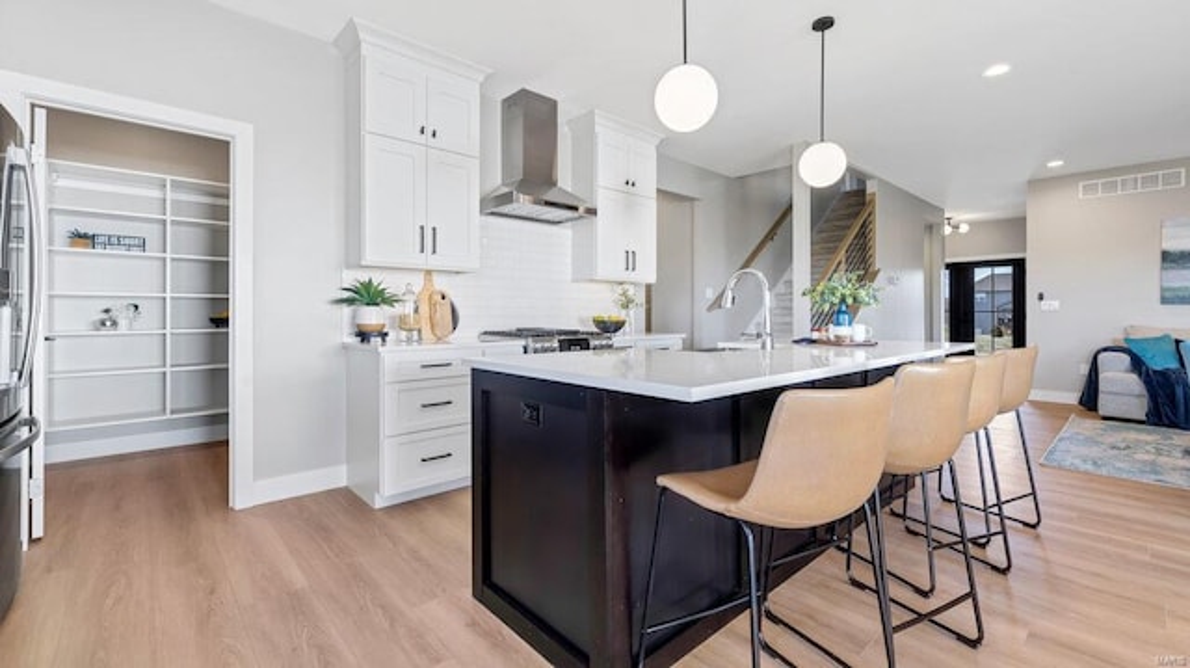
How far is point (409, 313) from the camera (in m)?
3.51
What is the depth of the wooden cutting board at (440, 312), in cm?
352.8
